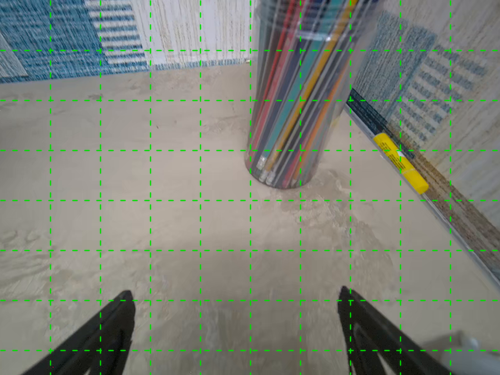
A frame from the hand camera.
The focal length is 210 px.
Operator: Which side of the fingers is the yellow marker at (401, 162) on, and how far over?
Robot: right 20.7 cm
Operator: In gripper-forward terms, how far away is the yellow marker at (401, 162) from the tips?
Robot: 19.3 cm
